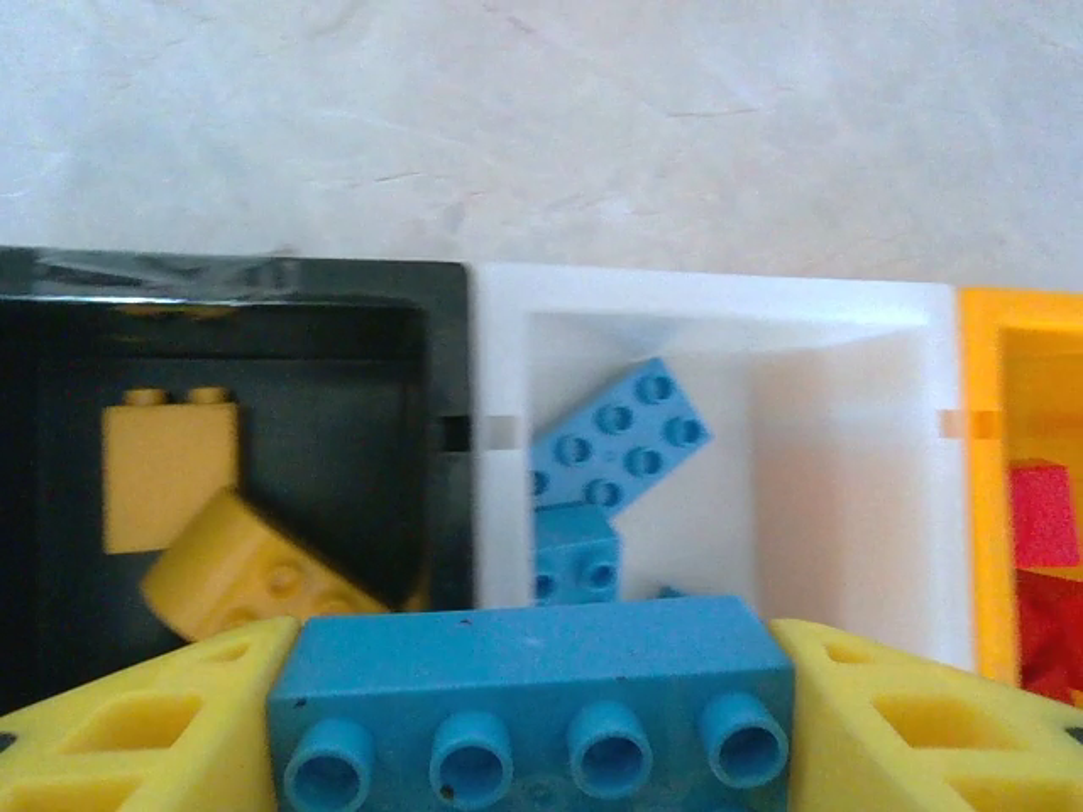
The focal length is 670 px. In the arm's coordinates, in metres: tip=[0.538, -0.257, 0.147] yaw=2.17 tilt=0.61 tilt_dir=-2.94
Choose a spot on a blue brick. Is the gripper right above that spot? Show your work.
Blue brick: pixel (532, 694)
Spot straight below the gripper: (537, 659)
Offset right in the picture ≈ -0.005 m
Offset up in the picture ≈ 0.001 m
Picture right, in the arm's axes = (cos(yaw), sin(yaw)) = (cos(2.17), sin(2.17)) = (-0.564, 0.826)
Picture up, in the arm's axes = (-sin(yaw), cos(yaw)) = (-0.826, -0.564)
Move = offset right × picture right + offset up × picture up = -0.005 × (-0.564, 0.826) + 0.001 × (-0.826, -0.564) = (0.002, -0.005) m
Goal = tip + move = (0.538, -0.257) + (0.002, -0.005) = (0.540, -0.262) m
Length of the move = √(0.002² + (-0.005)²) = 0.005 m
Lined up (within 0.02 m)? 0.005 < 0.02, so yes
